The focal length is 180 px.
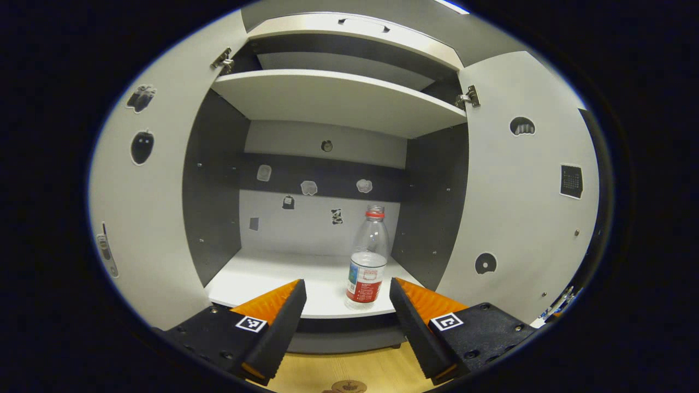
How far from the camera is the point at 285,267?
0.403 metres

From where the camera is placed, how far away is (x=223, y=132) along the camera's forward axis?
0.276 meters

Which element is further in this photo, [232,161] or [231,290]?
[232,161]

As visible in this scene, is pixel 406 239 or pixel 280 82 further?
pixel 406 239

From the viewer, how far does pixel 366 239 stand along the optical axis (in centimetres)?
25.9

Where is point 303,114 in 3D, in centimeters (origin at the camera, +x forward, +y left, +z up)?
(38.5, 11.4, 24.4)

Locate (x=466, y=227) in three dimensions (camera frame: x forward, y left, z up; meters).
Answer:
(0.257, -0.210, -0.056)

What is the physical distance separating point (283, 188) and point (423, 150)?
0.402m

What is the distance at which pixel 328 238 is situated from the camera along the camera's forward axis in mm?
504

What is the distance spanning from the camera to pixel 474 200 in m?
0.244

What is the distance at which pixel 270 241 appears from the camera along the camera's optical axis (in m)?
0.469

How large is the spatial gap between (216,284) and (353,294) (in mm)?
287

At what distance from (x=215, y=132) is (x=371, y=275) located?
40.5 cm

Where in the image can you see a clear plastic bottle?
[367,262]

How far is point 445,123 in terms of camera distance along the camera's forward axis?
1.018 ft

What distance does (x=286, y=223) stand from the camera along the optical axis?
473 mm

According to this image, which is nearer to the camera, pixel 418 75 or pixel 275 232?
pixel 418 75

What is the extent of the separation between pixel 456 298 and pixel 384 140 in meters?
0.506
